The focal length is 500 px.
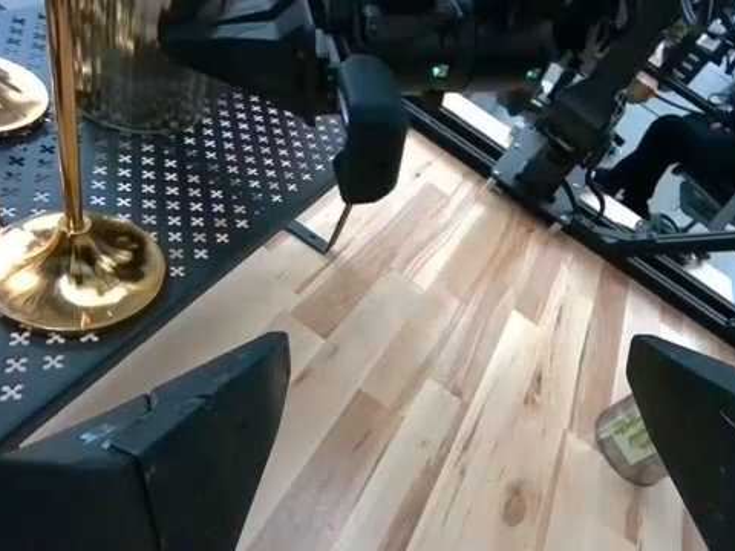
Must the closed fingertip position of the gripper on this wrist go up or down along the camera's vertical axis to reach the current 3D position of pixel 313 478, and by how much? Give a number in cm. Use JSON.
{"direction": "down", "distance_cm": 11.8}

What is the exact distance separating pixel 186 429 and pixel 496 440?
0.385 m

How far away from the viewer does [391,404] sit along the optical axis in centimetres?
39.9

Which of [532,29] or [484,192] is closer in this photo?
[532,29]

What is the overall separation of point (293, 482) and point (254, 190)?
7.59 inches

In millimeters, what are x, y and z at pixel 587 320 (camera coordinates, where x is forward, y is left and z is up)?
(568, -263, -54)

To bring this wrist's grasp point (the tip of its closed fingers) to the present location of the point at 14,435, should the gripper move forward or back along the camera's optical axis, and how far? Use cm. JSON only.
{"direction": "forward", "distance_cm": 7.5}

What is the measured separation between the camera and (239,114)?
340 millimetres

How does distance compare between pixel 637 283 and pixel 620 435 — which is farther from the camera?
pixel 637 283

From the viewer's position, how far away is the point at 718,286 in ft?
2.416

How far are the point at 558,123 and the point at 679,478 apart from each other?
57.5 centimetres

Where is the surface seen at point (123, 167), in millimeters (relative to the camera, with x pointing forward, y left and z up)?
(276, 128, 57)

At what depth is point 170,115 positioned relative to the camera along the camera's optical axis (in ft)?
0.975

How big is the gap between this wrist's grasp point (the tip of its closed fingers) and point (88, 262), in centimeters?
17.4

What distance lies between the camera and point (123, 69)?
269 mm

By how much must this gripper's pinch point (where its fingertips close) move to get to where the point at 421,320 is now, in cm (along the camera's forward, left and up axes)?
(36.4, -3.2, -2.3)

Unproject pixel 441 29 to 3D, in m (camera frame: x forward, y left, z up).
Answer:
(0.251, -0.038, 0.126)

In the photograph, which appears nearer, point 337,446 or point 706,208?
point 337,446

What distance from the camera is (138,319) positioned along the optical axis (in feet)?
0.730

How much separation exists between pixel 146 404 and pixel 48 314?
15.5 centimetres

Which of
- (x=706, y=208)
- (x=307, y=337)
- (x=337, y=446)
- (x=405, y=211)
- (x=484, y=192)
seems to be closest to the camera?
(x=337, y=446)

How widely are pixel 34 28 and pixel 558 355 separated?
1.656ft

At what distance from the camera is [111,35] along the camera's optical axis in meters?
0.259

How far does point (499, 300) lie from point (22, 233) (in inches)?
16.88

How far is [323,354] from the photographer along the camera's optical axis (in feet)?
1.343

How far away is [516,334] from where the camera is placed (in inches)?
19.96

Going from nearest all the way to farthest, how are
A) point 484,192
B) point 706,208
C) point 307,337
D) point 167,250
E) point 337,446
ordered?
point 167,250 < point 337,446 < point 307,337 < point 484,192 < point 706,208
